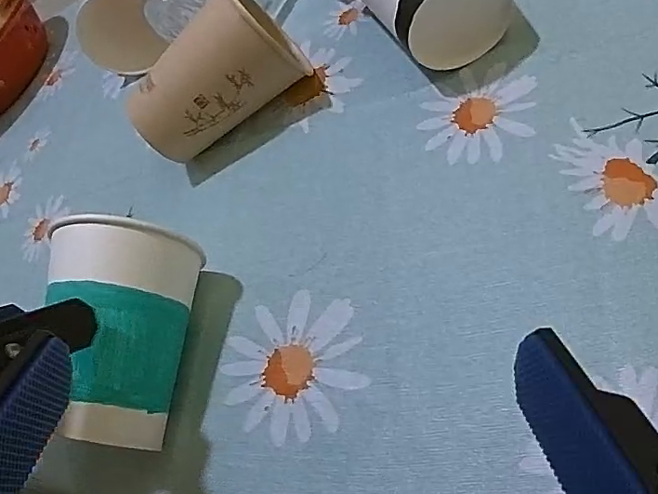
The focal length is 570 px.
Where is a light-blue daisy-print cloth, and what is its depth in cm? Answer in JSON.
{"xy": [602, 183], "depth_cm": 19.1}
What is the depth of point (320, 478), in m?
0.190
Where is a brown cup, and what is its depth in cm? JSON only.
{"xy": [230, 61], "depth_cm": 27.5}
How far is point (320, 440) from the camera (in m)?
0.199
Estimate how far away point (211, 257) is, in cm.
28.1
